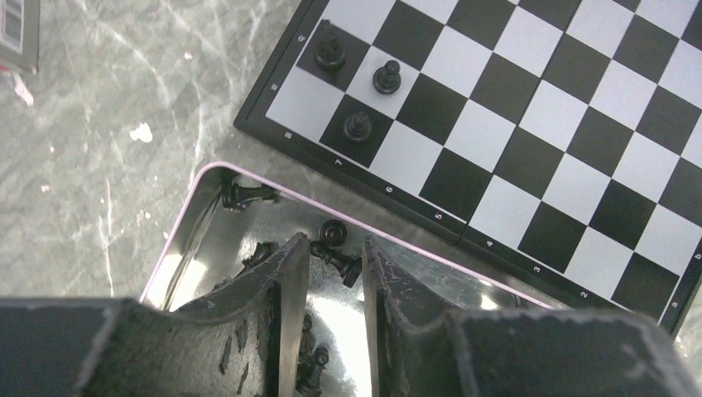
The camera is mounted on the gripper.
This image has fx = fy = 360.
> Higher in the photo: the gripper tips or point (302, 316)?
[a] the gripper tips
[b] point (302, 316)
a
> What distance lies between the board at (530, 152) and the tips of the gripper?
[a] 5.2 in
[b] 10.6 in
a
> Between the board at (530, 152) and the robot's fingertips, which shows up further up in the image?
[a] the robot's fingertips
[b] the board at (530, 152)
b
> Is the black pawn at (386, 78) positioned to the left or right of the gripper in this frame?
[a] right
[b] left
a
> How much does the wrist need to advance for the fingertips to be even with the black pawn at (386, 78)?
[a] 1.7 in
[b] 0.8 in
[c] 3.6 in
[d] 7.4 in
c
